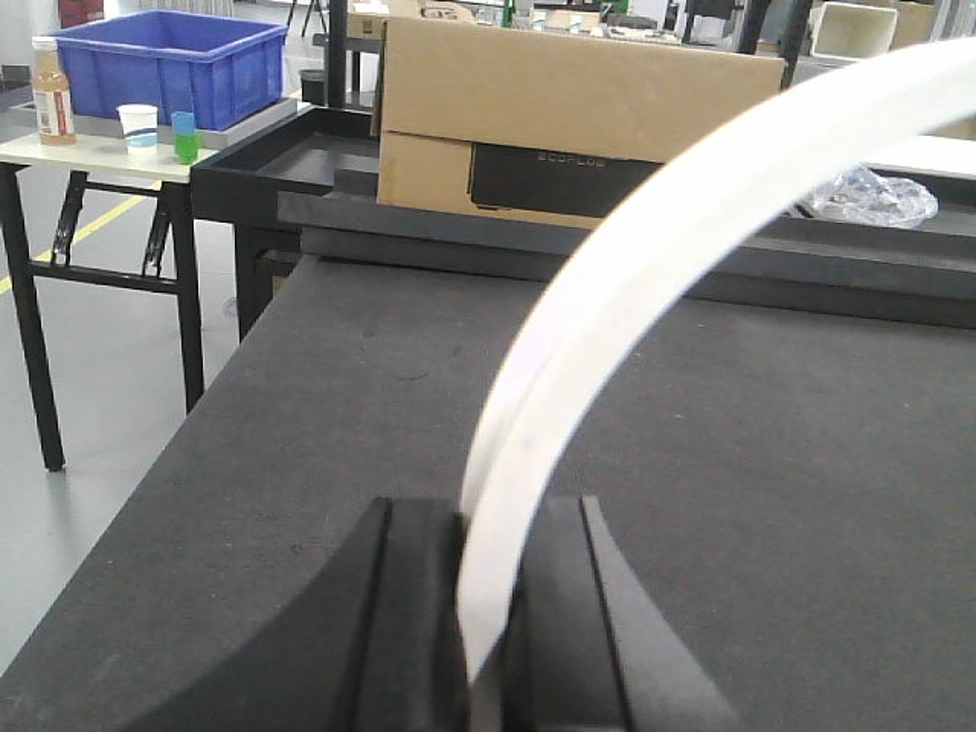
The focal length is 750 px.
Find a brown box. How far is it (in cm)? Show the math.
Position in the image: (526, 125)
Edge pixels: (567, 223), (586, 36)
Apparent span = √((586 − 567)² + (223 − 36)²) = 188 px
True span ≈ 21.7 cm
Depth = focal length × true span / apparent span = 750 × 21.7 / 188 = 86.6 cm
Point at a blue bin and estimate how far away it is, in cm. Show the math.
Position in the image: (211, 67)
Edge pixels: (60, 55), (280, 80)
Apparent span = √((280 − 60)² + (80 − 55)²) = 221 px
True span ≈ 45.7 cm
Depth = focal length × true span / apparent span = 750 × 45.7 / 221 = 155.1 cm
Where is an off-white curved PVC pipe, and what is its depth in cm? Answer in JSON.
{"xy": [781, 148], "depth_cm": 8.1}
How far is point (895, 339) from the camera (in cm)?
91.3
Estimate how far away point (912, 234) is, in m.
1.147
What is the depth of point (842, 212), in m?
1.570
